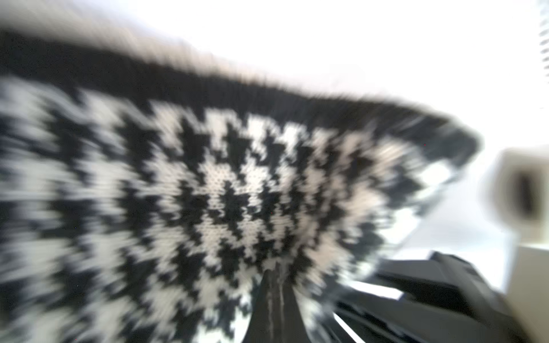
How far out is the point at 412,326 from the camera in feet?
0.32

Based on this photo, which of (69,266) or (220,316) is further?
(220,316)

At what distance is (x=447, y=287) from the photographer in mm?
106

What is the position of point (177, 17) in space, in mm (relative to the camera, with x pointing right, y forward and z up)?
(-45, 91, 67)

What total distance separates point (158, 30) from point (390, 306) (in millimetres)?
178

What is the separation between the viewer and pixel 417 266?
121 mm

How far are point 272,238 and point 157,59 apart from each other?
10.9 centimetres

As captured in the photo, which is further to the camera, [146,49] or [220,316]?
[220,316]

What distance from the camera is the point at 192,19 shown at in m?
0.09

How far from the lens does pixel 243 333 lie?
0.11 m

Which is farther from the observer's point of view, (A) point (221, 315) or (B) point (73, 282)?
(A) point (221, 315)

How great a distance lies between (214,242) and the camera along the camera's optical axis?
0.11 metres

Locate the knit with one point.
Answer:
(225, 193)

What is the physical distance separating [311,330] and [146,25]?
0.558ft

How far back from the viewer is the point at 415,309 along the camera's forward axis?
105mm

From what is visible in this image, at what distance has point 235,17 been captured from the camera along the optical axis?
3.98 inches

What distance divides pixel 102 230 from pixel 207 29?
102mm

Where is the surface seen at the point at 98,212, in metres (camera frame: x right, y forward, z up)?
(-0.078, 0.086, -0.019)
